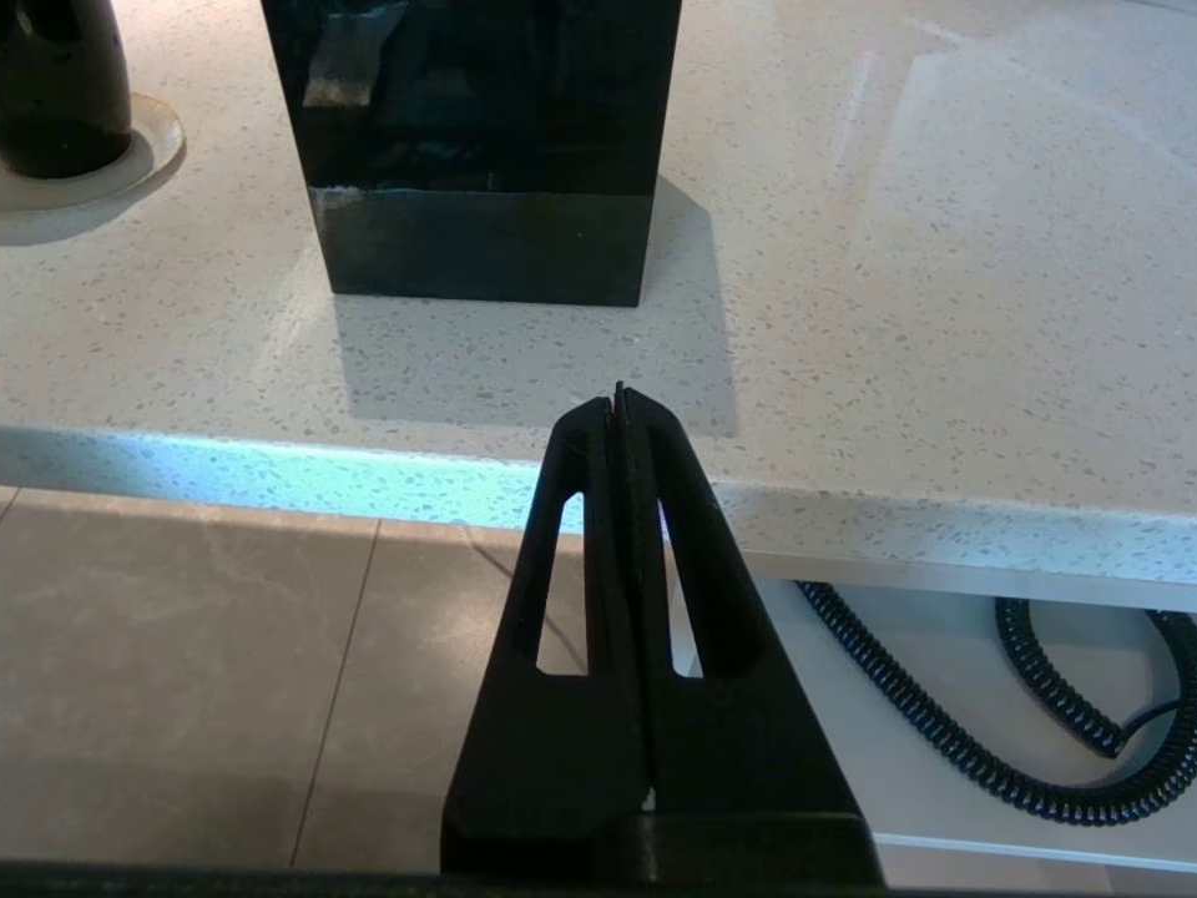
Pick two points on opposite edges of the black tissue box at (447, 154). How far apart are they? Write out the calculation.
Actual size ≈ 12.8 cm
Opposite edges: (297, 154), (660, 154)
Apparent size = 660 - 297 = 363 px
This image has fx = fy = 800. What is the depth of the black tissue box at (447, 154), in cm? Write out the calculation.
Depth = focal length * actual size / apparent size = 800 * 12.8 / 363 = 28.2 cm
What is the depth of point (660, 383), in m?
0.29
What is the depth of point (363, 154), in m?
0.28
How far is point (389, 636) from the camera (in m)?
1.06
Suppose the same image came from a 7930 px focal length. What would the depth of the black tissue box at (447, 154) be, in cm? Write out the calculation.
Depth = focal length * actual size / apparent size = 7930 * 12.8 / 363 = 279.6 cm
